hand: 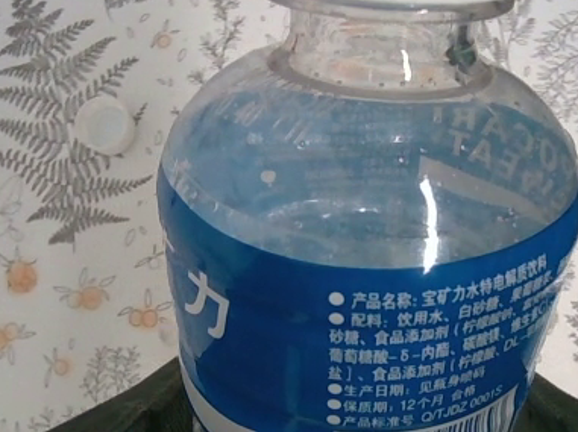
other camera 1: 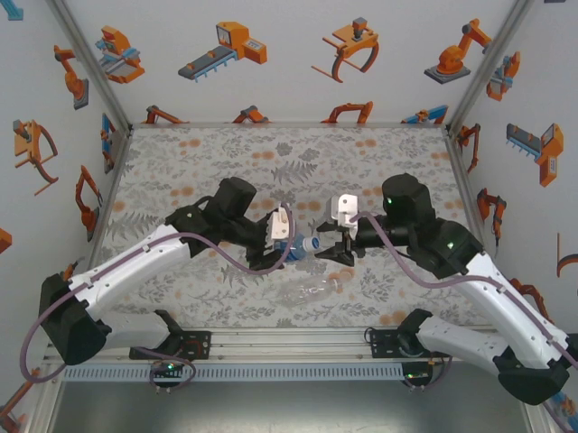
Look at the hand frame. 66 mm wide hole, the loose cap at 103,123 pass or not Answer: yes
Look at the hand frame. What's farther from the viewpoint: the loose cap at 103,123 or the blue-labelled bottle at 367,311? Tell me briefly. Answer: The loose cap is further.
